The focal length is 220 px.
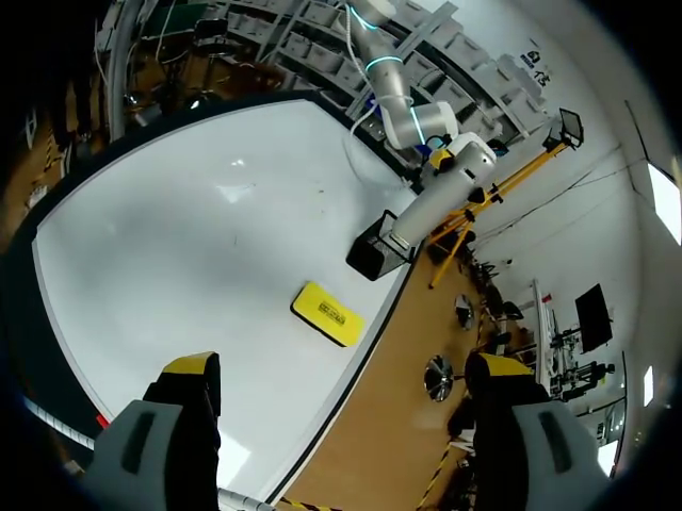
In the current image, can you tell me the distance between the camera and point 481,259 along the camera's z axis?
2.54 meters

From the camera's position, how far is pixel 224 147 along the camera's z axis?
0.37 metres

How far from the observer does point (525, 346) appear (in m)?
2.31

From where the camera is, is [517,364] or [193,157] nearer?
[517,364]

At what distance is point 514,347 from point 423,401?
2251 millimetres

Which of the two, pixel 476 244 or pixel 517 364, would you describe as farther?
pixel 476 244

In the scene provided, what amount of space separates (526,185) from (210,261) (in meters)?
2.65

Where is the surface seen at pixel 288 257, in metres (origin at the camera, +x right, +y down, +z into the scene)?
(-0.094, -0.006, 0.353)

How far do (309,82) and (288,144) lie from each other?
1868 mm

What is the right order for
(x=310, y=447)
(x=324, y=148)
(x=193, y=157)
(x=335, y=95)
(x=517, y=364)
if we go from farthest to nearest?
(x=335, y=95), (x=324, y=148), (x=193, y=157), (x=310, y=447), (x=517, y=364)

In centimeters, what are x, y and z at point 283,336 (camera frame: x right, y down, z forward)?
(-8.8, 10.7, 29.5)

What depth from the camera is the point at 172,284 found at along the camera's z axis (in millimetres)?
235

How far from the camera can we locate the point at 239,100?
1.478ft

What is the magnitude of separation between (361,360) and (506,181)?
6.718ft

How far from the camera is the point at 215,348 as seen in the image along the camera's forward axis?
237 millimetres

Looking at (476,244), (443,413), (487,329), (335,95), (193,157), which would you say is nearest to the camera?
(193,157)

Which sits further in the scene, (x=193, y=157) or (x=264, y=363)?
(x=193, y=157)

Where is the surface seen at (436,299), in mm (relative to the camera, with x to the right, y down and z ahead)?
(775, 337, 1817)

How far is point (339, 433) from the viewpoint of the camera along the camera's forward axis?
93.9 centimetres

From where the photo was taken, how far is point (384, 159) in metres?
0.68

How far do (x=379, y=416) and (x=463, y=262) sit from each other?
6.438 ft

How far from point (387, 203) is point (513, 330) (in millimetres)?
3370

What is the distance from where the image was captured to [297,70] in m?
1.60
